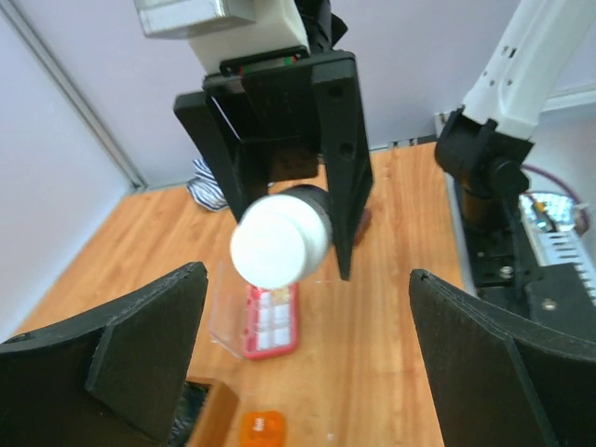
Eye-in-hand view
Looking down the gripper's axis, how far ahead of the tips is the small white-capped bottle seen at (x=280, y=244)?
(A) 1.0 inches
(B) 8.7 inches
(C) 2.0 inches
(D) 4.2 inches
(A) 1.0 inches
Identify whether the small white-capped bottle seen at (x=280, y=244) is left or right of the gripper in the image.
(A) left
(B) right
(A) left
